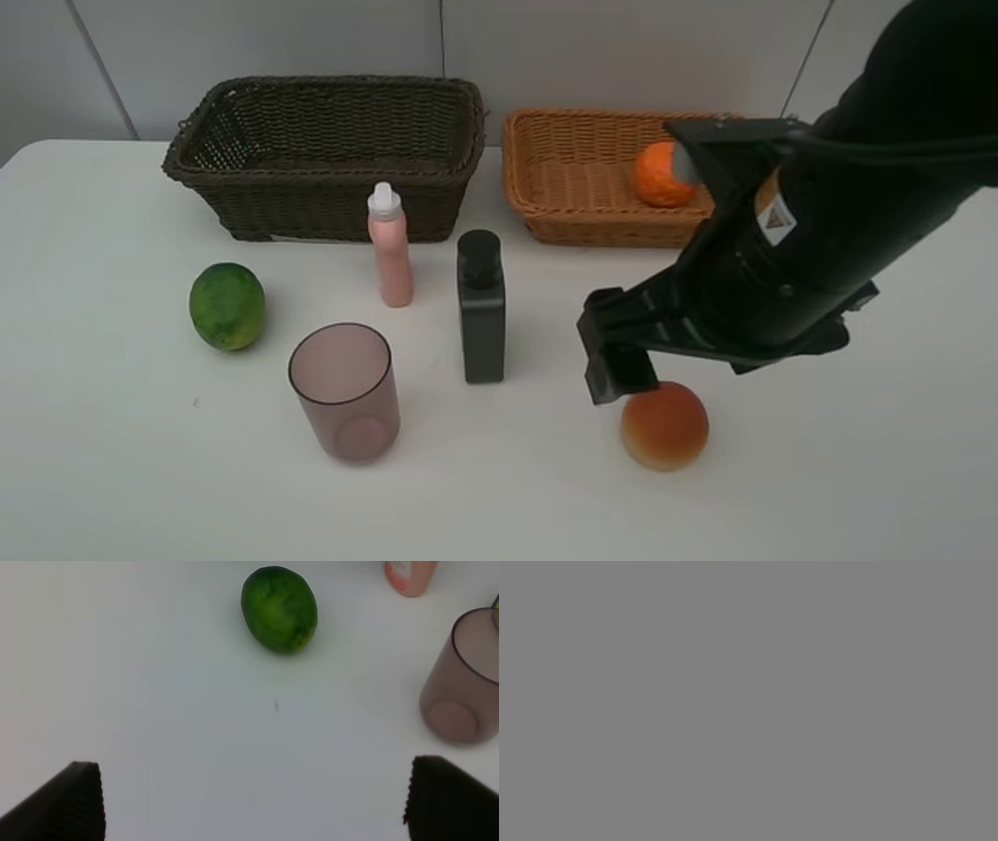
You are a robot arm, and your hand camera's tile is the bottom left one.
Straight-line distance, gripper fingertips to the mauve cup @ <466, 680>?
about 257mm
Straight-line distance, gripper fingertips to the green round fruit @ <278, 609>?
about 306mm
